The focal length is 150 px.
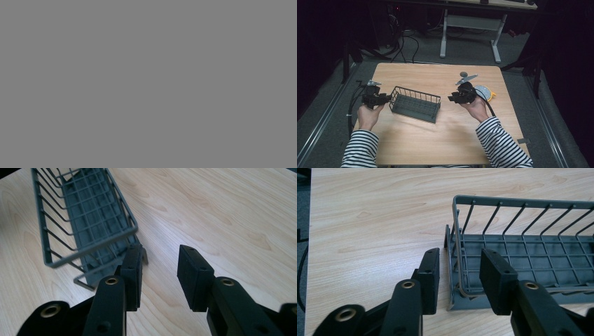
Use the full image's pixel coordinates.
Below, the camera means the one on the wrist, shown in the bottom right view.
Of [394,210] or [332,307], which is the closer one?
[332,307]

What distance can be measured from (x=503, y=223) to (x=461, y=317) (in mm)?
174

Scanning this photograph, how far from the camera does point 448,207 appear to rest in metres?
0.27

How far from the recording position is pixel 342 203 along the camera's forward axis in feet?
0.81

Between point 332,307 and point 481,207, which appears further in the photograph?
point 481,207

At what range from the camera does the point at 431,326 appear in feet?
0.61

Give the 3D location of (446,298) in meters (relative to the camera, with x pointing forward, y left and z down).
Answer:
(0.201, 0.000, 0.061)

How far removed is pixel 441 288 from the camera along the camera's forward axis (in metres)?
0.21

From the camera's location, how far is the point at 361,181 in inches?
10.76

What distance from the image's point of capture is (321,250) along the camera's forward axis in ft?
0.69

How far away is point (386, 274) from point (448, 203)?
0.523 feet

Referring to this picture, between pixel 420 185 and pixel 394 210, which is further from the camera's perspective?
pixel 420 185

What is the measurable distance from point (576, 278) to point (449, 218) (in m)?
0.22

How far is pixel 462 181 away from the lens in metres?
0.30

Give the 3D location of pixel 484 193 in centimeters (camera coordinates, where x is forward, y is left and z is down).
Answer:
(29.4, -7.5, -11.4)

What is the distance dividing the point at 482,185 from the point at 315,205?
0.969ft

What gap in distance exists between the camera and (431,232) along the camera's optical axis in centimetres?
24.2

